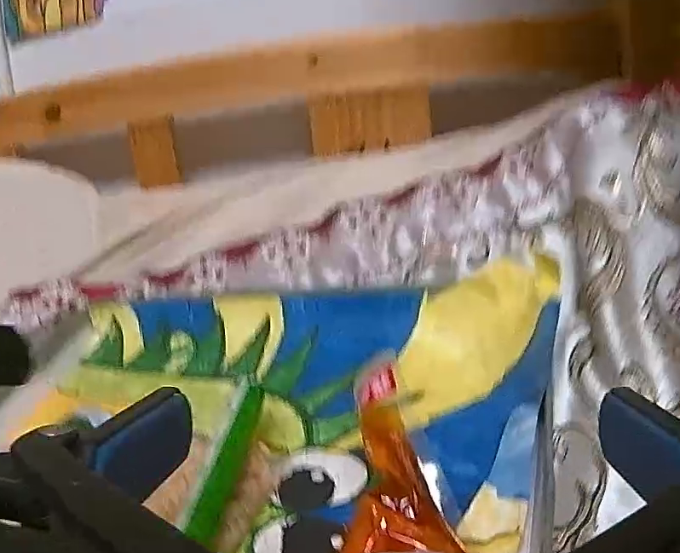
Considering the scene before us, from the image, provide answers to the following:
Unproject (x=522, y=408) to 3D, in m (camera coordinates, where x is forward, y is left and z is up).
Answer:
(0.280, -0.083, -0.061)

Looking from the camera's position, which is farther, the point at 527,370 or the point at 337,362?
the point at 337,362

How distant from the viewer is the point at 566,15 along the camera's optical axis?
1.867ft

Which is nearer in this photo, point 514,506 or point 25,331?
point 514,506

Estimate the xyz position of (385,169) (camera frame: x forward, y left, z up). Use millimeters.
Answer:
(541, -39, 91)

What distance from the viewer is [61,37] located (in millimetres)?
640

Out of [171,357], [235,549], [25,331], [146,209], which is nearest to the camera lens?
[235,549]

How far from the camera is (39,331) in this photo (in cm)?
47.8

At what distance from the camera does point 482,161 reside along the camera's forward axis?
1.685 ft

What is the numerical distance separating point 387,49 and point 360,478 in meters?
0.427

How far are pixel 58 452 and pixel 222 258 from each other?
436 mm

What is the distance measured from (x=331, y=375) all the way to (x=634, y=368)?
0.574 ft

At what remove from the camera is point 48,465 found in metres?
0.081

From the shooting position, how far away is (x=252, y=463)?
29.5 centimetres

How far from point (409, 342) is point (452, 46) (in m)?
0.333

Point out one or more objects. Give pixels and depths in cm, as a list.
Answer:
- wooden bed rail [303,79]: 59.6 cm
- green packet [227,471]: 27.3 cm
- orange snack pouch [393,497]: 23.2 cm

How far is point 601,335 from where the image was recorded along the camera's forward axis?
1.050 feet

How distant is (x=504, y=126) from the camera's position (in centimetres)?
54.0
